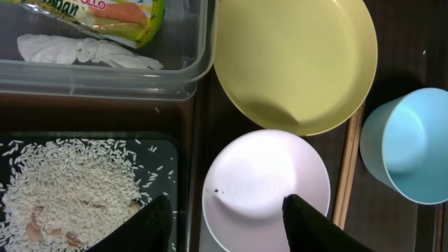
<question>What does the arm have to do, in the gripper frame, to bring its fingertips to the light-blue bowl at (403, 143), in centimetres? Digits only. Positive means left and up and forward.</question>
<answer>-21.9, -6.9, 16.9</answer>
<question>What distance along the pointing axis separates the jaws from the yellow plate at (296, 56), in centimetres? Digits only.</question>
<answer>19.2</answer>
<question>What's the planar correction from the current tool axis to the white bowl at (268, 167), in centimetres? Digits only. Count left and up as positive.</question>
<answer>-4.6, -7.5</answer>
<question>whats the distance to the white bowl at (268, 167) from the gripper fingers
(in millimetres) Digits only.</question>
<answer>157</answer>
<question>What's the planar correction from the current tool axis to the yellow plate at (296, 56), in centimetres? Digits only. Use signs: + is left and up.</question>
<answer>-7.9, 3.1</answer>
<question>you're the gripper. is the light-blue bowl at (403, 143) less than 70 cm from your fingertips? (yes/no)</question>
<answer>Yes.</answer>
